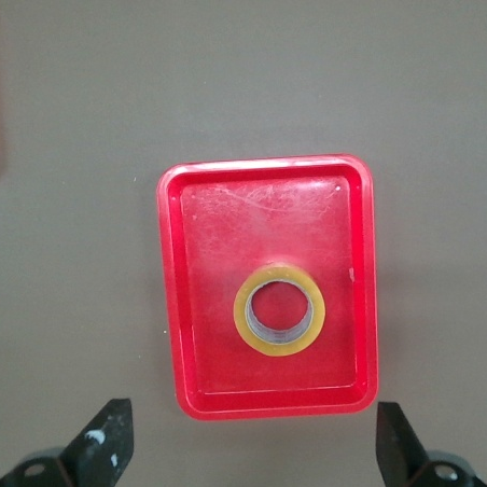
1. Planning a pinch grasp: is the tray narrower than the 20 cm finger gap? Answer yes or no.
no
2. I'd like the distance from the camera to the tape. Report lengths in centimeters. Round it. Leave out the unit.
56
